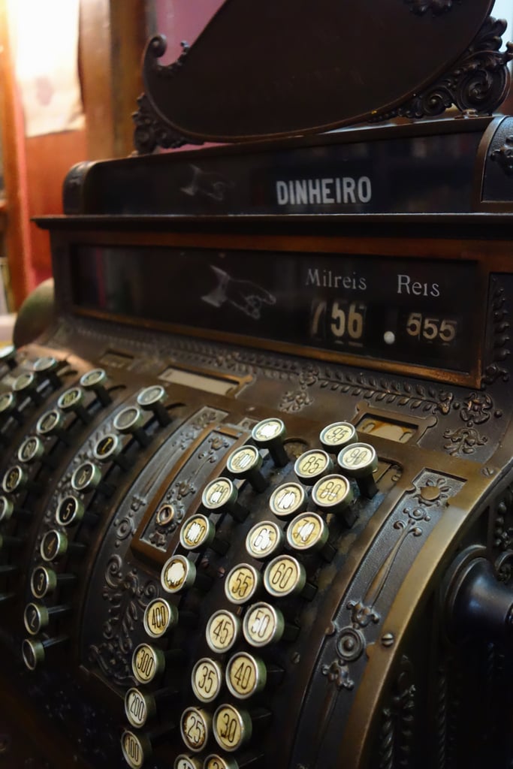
Q: The ornate metal scrollwork at x=154, y=130 is how far from the camera?
A: 720 mm.
Q: Report the depth value at the round numbered key at x=360, y=466.
A: 510 mm.
Q: I wonder if the row of keys at x=70, y=502 is further away from the camera than point x=264, y=628.
A: Yes.
Q: From the camera, how far is point x=142, y=499?
A: 608 mm.
Q: What's the depth of point x=105, y=473 in this frame?
A: 634 mm.
